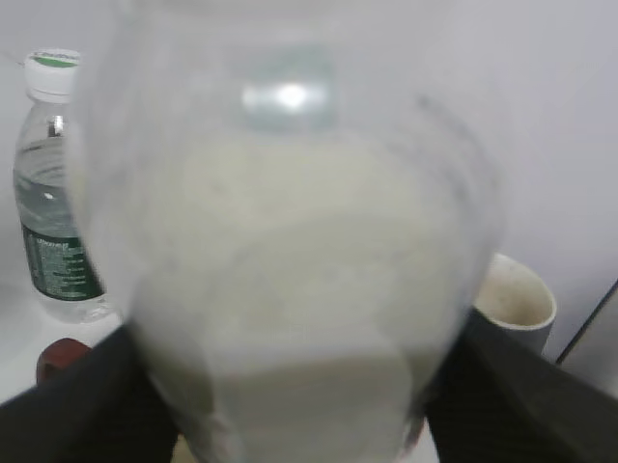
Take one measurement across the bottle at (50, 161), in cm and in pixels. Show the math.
Real size ≈ 16.3 cm
Opposite edges: (37, 51), (71, 321)
Size in the image = √((71 - 37)² + (321 - 51)²) = 272 px
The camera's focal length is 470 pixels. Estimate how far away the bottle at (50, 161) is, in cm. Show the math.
Depth = focal length × real size / size in the image = 470 × 16.3 / 272 = 28.2 cm
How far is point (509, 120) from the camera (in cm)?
31.1
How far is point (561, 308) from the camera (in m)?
0.35
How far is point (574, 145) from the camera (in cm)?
30.0
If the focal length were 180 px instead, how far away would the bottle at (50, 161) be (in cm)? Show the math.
Depth = focal length × real size / size in the image = 180 × 16.3 / 272 = 10.8 cm
